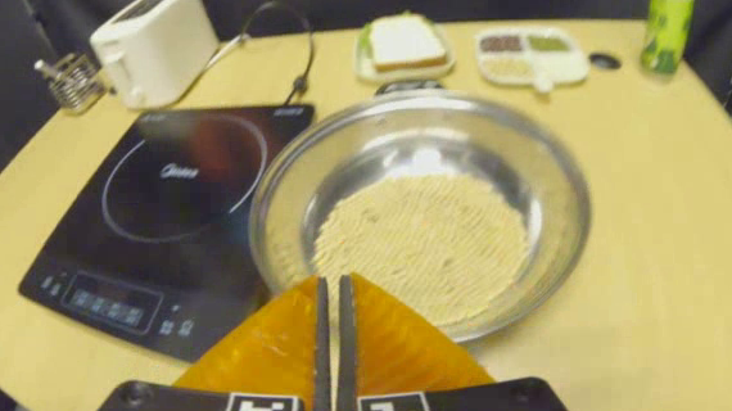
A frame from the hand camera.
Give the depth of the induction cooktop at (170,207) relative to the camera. The induction cooktop at (170,207) sits about 39.4 cm away.
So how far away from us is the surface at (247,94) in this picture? It's 61.0 cm away.
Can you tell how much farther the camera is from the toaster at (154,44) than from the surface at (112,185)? Depth difference is 9.7 cm.
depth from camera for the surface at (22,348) That's 33.3 cm.
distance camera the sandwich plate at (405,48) I'd estimate 56.6 cm.
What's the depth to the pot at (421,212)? Close to 39.9 cm.
